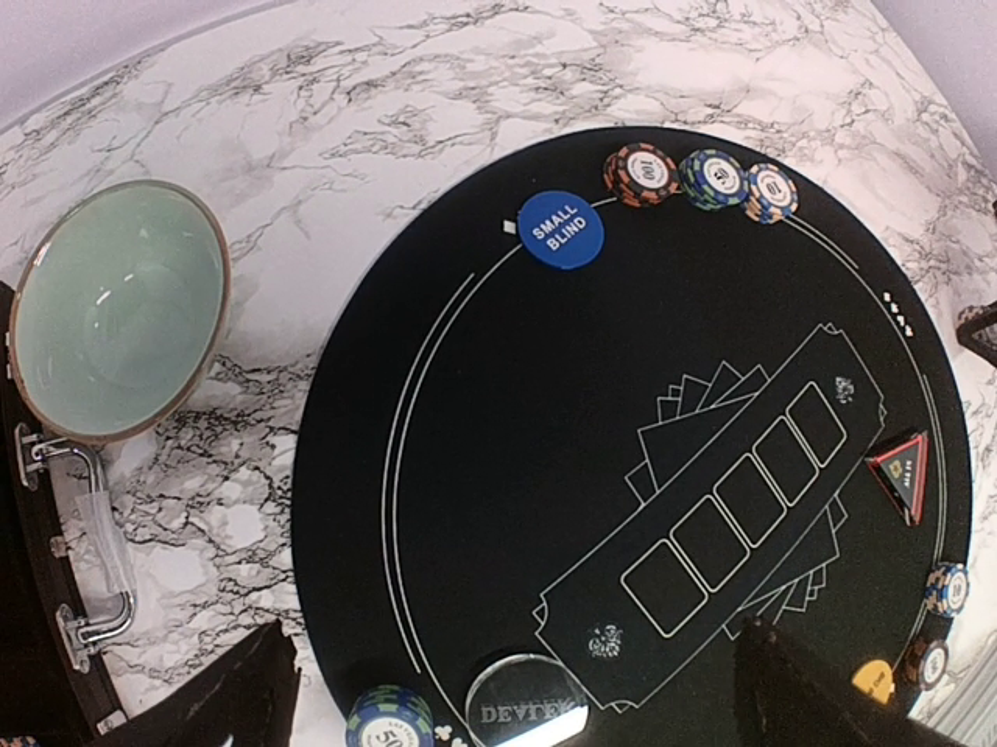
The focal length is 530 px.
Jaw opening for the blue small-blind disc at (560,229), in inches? 1.9
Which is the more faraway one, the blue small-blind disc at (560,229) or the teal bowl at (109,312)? blue small-blind disc
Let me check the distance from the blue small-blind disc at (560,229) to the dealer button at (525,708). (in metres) 0.251
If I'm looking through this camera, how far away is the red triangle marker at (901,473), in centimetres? 28.8
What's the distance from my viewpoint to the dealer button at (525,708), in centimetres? 22.3
